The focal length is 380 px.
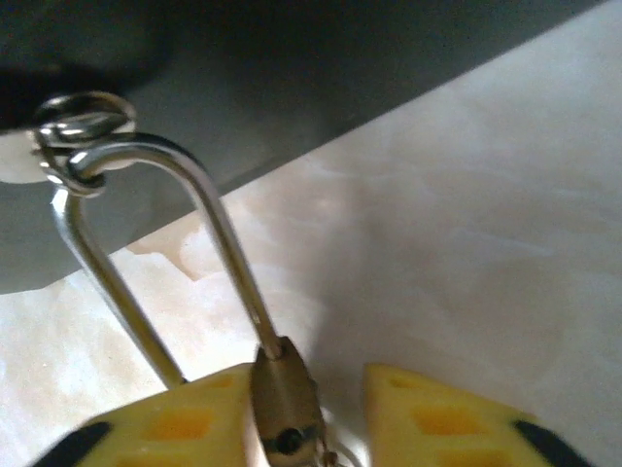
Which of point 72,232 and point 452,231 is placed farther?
point 452,231

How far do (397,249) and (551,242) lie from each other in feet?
0.106

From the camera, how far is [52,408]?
0.150m

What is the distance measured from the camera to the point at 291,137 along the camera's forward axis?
3.49 inches

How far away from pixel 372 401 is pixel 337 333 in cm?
2.2

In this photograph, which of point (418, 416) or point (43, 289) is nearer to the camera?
point (418, 416)

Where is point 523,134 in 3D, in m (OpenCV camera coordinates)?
(0.045, -0.022, 0.080)

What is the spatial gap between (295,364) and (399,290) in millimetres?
30

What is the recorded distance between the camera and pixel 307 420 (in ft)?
0.272

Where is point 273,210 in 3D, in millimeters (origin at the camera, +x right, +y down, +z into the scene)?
(-10, -7, 106)

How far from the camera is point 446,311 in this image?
3.46 inches

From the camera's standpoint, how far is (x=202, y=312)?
11.7 centimetres

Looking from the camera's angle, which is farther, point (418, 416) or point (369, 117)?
point (369, 117)

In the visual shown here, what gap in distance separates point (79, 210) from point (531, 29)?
0.091 metres

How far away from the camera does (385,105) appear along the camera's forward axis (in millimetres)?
88

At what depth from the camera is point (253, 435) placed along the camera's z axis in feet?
0.254

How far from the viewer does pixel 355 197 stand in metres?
0.096
